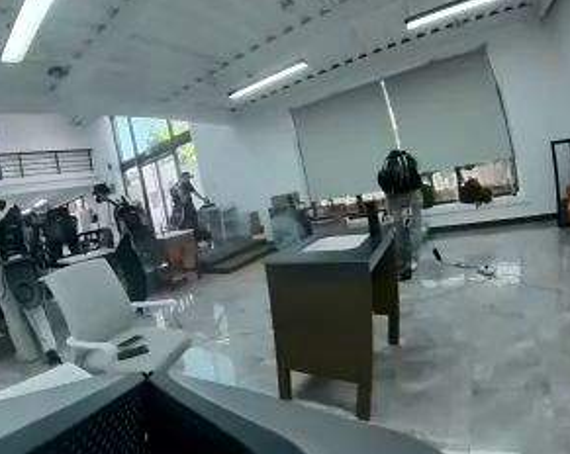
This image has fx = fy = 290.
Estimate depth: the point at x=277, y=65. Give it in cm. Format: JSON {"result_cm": 391.6}
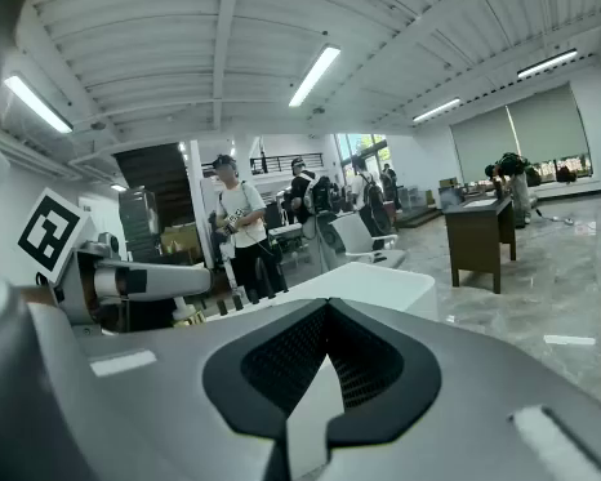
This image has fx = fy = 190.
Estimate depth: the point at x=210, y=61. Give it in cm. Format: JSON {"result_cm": 151.9}
